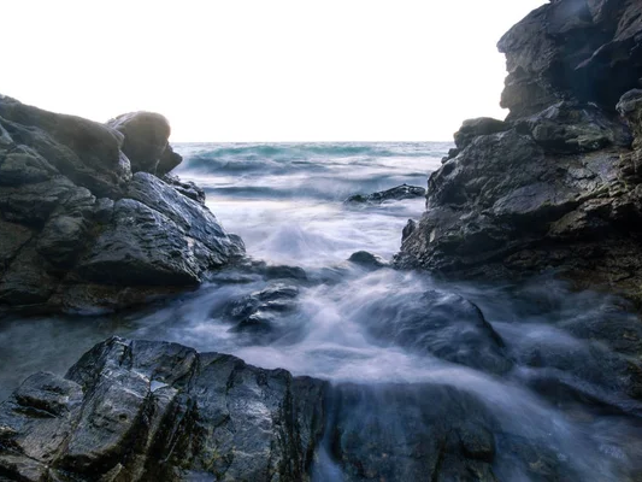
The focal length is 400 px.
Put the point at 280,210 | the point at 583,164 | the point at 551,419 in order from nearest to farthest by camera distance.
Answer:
the point at 551,419 → the point at 583,164 → the point at 280,210

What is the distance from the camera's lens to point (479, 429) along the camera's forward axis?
9.51ft

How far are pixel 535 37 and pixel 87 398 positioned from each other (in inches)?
332

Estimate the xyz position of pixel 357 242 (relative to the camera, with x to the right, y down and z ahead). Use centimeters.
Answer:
(87, 5, 957)

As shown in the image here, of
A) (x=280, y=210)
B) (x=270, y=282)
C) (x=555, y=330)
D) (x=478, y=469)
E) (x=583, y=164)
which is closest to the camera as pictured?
(x=478, y=469)

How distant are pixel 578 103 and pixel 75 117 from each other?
7635 millimetres

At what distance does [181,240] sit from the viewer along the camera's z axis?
6170 millimetres

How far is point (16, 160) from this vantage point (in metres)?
5.20

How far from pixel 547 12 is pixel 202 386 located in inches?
322

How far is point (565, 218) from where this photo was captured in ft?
15.5

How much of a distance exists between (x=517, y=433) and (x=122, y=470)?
2664 mm

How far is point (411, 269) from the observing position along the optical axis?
659 cm

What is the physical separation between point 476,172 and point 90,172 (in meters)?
5.99

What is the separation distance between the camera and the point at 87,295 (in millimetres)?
5120

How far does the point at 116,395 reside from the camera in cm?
231

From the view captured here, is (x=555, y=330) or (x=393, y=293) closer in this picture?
(x=555, y=330)

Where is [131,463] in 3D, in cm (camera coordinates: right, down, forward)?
(-98, 116, 205)

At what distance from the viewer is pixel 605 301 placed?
411 cm

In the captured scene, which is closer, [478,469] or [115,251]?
[478,469]

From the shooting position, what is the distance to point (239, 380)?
115 inches

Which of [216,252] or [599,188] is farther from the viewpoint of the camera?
[216,252]

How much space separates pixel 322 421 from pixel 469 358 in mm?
1626

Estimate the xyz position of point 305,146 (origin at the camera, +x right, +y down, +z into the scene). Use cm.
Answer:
(-162, -964, 4045)
